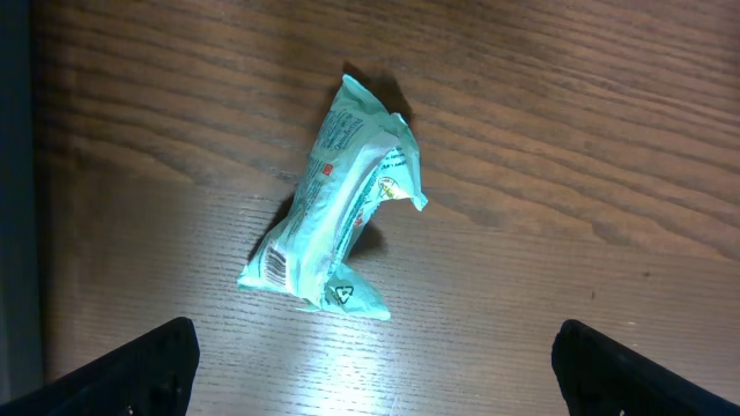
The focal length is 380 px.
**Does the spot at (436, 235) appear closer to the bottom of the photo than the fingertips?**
no

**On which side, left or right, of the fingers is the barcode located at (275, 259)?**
left

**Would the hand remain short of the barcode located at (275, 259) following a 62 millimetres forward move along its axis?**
yes

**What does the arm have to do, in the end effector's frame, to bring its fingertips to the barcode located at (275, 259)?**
46 millimetres to the left, then 30 millimetres down, then 81 millimetres forward

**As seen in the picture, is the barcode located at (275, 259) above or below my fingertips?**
above

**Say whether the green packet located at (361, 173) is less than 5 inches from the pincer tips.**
yes

